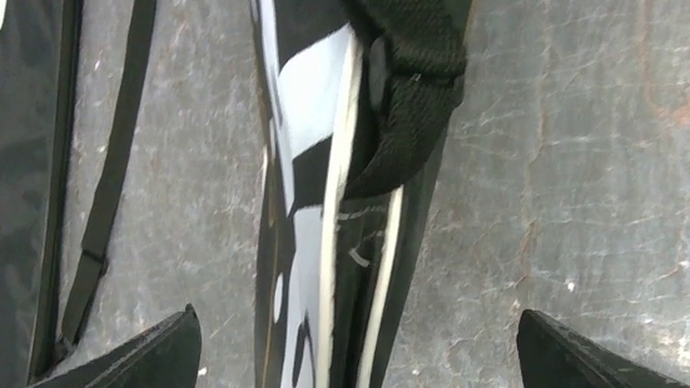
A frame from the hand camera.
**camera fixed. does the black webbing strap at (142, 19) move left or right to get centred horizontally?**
right

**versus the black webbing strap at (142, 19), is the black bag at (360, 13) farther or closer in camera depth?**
closer

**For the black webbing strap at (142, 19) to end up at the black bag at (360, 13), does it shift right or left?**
right

